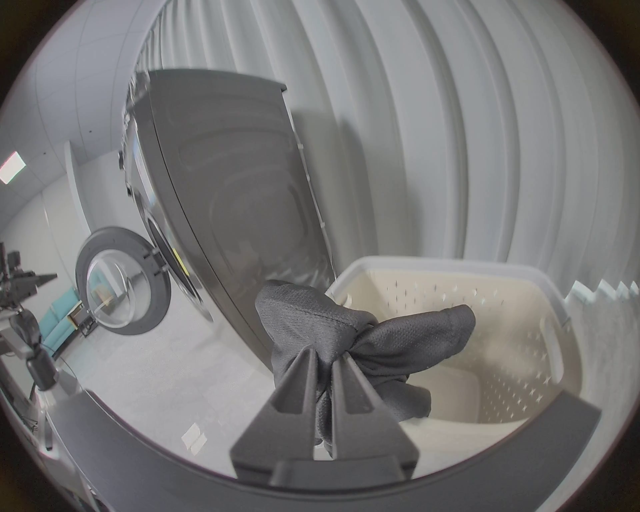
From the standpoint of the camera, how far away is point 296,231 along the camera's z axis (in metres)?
0.464

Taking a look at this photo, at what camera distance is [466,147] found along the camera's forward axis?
0.370 m

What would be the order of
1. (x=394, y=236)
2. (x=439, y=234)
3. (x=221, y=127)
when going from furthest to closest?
1. (x=394, y=236)
2. (x=439, y=234)
3. (x=221, y=127)

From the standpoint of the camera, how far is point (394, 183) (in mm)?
536

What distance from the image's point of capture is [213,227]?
0.901 ft

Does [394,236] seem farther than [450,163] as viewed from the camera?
Yes

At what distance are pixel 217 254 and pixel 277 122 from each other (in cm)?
36.6

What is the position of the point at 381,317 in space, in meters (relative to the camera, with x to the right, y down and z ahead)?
(0.154, 0.155, 0.408)

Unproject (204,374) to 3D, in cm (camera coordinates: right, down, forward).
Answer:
(-49.9, 51.0, 56.1)

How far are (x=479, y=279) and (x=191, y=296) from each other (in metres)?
0.784

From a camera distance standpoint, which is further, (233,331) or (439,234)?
(439,234)

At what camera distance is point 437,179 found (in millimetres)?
450

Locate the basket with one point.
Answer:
[520, 320]

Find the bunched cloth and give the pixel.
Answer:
(347, 334)

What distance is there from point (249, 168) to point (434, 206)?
1.832 ft

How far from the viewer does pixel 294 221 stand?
0.454m

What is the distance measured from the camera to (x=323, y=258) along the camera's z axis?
58.0 cm

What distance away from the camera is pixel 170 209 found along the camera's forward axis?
211 millimetres

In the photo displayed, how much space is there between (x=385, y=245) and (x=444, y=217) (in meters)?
0.231
